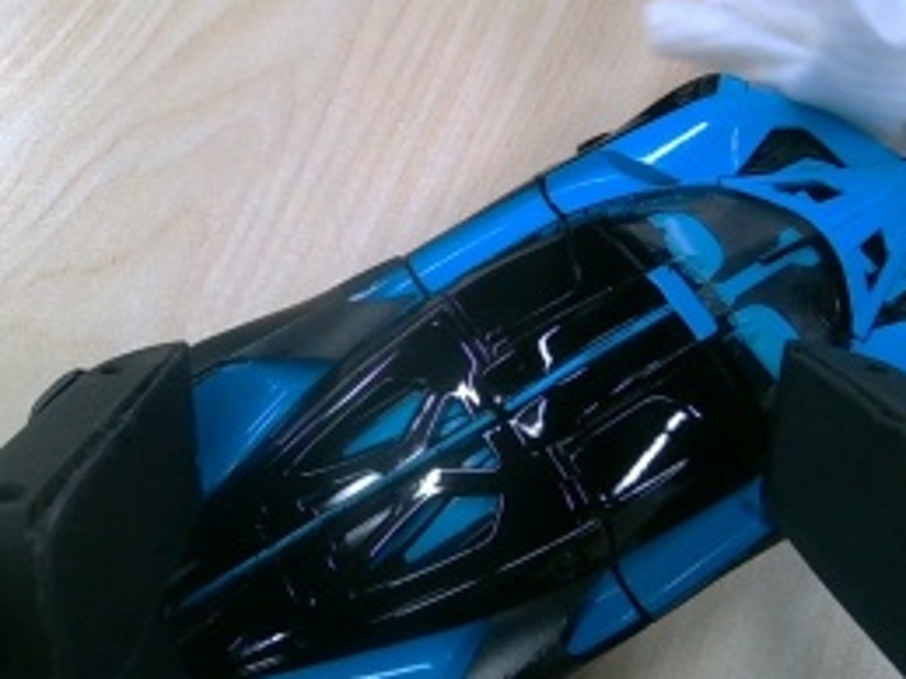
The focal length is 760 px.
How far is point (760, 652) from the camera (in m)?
0.116
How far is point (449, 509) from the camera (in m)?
0.094
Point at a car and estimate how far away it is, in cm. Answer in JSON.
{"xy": [484, 425], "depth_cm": 9.5}
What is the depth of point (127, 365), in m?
0.084
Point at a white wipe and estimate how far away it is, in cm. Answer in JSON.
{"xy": [869, 12], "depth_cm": 11.9}
